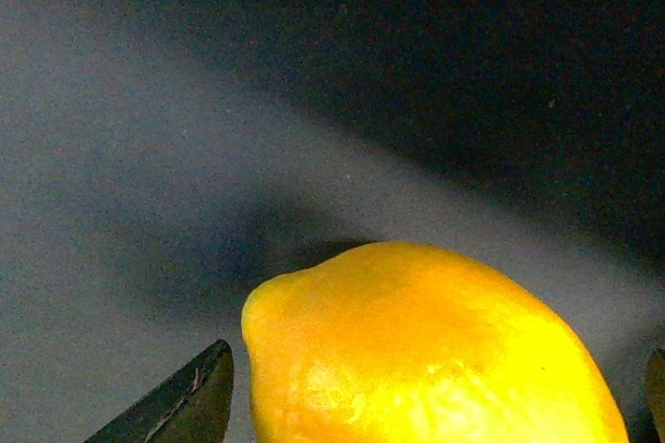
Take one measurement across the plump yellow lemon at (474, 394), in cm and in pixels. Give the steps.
Physical span ≈ 6.4 cm
Endpoints: (251, 394), (611, 394)
Apparent span = 611 − 251 = 360 px
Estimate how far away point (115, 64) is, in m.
0.114
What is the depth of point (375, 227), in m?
0.131
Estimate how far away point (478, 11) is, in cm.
12.8
